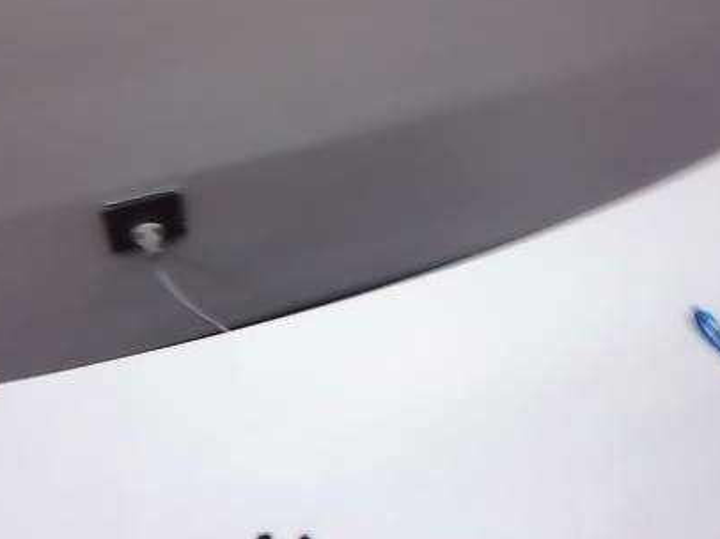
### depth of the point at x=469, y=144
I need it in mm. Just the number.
1033

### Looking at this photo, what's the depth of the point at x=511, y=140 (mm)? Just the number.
1061

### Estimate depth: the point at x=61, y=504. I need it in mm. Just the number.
430

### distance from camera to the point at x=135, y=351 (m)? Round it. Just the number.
1.13

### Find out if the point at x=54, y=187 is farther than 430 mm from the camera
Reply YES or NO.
YES

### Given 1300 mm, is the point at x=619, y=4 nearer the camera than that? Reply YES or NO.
YES

